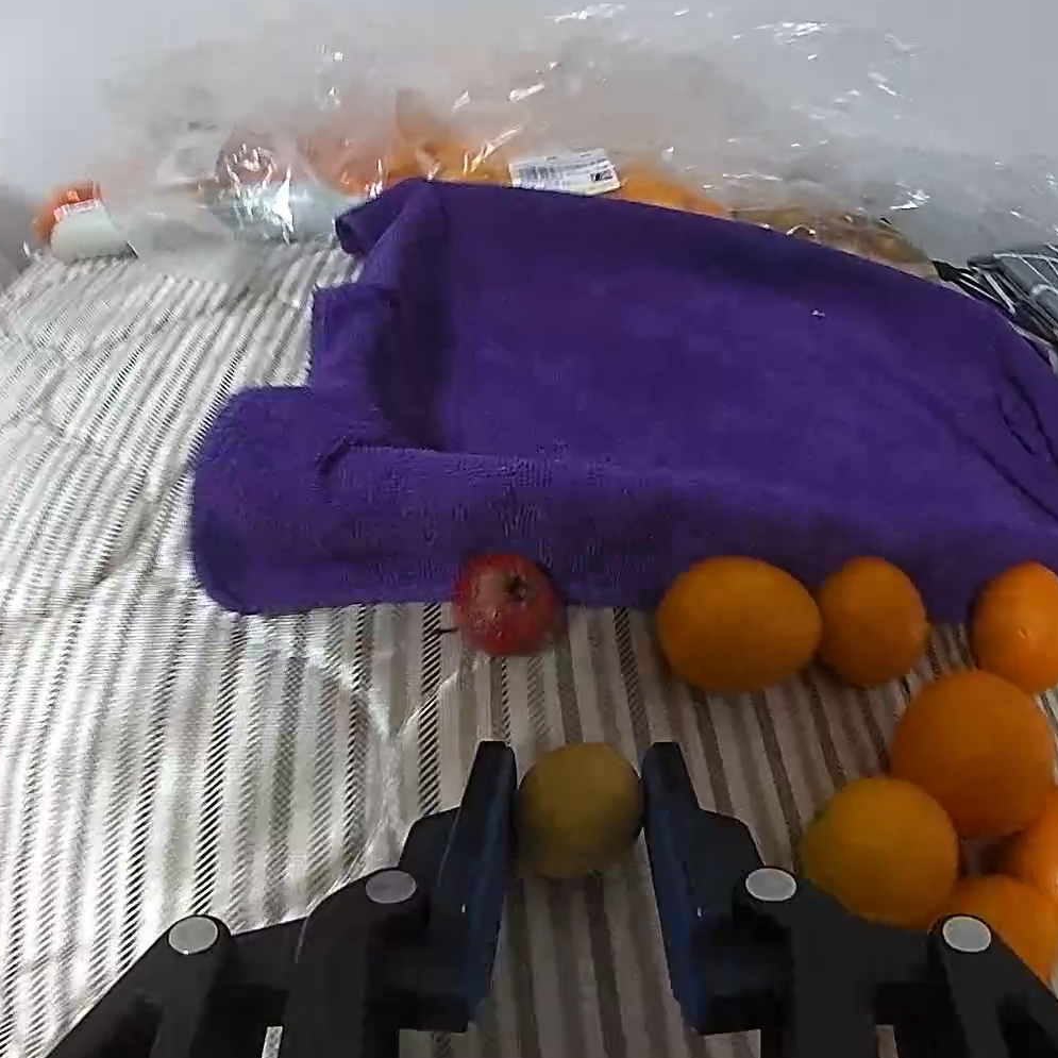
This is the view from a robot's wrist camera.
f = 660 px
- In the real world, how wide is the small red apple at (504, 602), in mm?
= 25
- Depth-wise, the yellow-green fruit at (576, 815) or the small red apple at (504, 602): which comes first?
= yellow-green fruit
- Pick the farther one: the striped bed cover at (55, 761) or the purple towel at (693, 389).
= purple towel
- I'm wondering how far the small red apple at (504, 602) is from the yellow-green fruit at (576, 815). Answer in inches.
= 2.0
